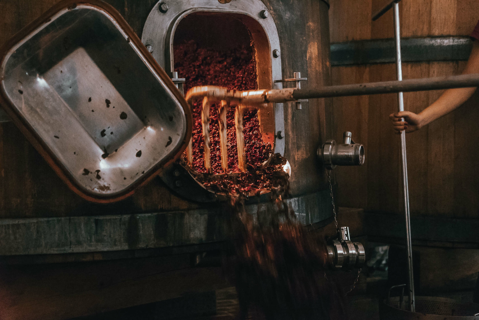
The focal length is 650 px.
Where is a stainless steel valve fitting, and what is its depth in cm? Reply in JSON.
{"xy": [341, 152], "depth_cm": 202.5}
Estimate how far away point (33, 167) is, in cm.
172.3
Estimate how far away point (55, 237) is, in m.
1.72
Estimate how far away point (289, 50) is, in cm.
196.2
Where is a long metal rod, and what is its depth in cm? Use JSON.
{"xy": [403, 165], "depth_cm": 213.3}
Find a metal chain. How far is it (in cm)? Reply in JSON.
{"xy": [338, 230], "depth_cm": 203.0}
